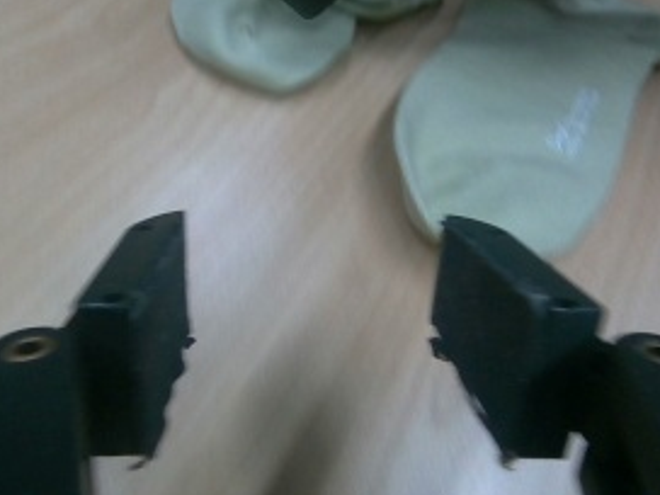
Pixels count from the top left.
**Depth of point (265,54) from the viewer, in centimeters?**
Somewhere near 20.7 centimeters.

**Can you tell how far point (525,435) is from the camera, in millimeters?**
Roughly 82 millimeters.

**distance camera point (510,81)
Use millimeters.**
The depth is 219 millimeters.

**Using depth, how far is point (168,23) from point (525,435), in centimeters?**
About 20.1 centimeters, straight-line.

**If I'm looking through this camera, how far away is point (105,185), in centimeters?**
It's roughly 15.9 centimeters from the lens.

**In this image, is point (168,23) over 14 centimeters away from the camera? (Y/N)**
Y.

